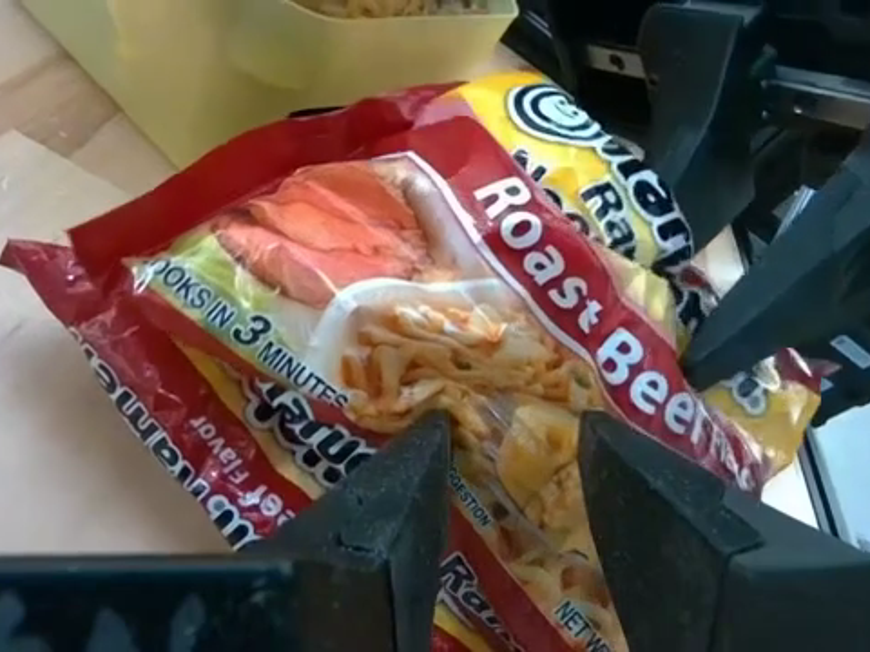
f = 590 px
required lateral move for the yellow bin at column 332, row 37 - Left.
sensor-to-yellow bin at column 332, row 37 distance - 13.6 cm.
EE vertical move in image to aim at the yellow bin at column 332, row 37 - Up.
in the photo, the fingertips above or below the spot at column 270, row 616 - Above.
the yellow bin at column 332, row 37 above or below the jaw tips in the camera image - Above.
